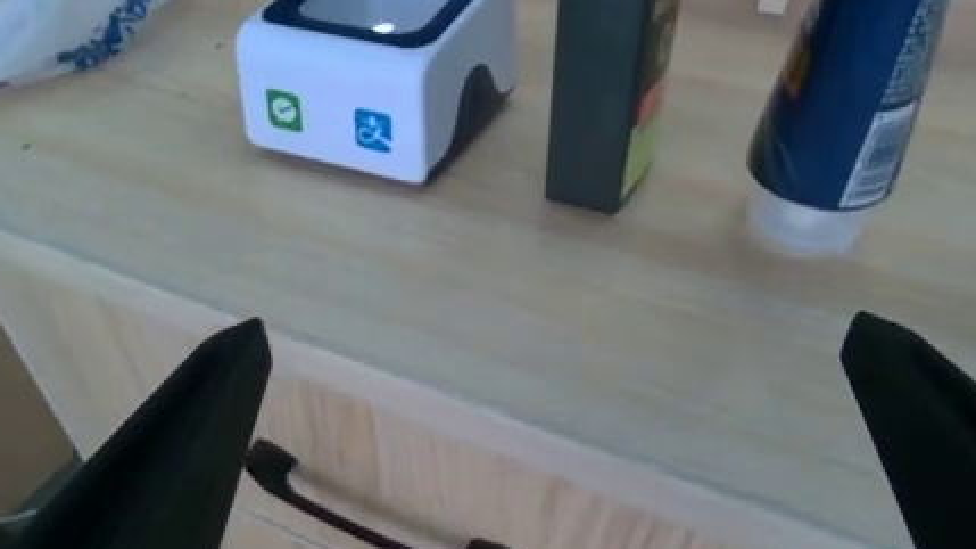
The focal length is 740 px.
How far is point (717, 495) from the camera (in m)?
0.216
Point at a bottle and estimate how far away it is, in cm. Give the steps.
Position in the image: (836, 130)
Edge pixels: (780, 77), (916, 122)
Size in the image = √((916 − 780)² + (122 − 77)²) = 143 px
True size ≈ 4.8 cm
Distance from the camera = focal length × true size / size in the image = 740 × 4.8 / 143 = 24.8 cm
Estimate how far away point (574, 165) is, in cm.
30.6
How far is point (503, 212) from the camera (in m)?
0.318
